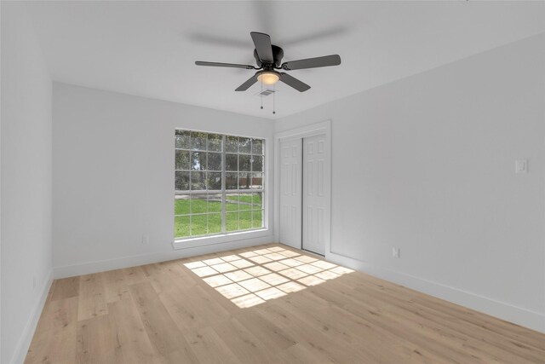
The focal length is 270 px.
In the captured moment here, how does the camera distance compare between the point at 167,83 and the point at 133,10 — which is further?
the point at 167,83

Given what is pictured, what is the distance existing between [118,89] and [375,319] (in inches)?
169

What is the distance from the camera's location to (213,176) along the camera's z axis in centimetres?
492

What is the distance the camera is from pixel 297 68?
239 centimetres

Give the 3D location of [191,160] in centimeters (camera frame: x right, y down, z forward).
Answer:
(-143, -37, 468)

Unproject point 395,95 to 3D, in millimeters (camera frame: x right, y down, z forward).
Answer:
(1580, -1104, 3412)

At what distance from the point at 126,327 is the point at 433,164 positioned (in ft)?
11.6

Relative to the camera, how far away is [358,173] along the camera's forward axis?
3.88 metres

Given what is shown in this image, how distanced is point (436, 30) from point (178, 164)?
3915 mm

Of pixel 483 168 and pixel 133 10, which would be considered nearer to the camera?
pixel 133 10

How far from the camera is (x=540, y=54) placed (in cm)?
232

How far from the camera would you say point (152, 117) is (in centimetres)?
417

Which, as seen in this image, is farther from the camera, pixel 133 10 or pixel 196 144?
pixel 196 144

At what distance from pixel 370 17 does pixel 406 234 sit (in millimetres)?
2455

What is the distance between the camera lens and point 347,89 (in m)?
3.70

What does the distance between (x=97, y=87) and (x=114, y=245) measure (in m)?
2.25

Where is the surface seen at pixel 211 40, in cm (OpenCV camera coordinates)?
(-56, -129, 243)

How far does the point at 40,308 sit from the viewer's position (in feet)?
8.54

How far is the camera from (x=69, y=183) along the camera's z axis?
3.57 metres

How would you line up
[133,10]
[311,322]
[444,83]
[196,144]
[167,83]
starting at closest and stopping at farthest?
[133,10], [311,322], [444,83], [167,83], [196,144]

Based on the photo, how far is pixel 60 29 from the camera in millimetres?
2285

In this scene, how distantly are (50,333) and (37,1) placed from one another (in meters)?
2.64

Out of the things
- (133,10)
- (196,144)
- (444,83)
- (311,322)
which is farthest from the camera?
(196,144)
